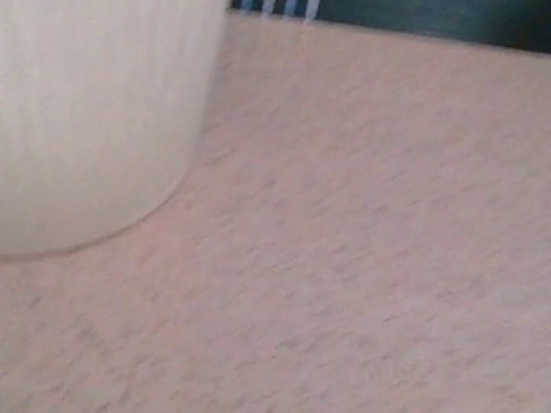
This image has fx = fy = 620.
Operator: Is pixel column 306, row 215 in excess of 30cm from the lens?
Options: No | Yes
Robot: Yes
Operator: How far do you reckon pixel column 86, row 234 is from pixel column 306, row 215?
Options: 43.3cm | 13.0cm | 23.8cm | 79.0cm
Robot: 13.0cm
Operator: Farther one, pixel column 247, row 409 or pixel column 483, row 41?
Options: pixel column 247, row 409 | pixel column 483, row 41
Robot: pixel column 483, row 41
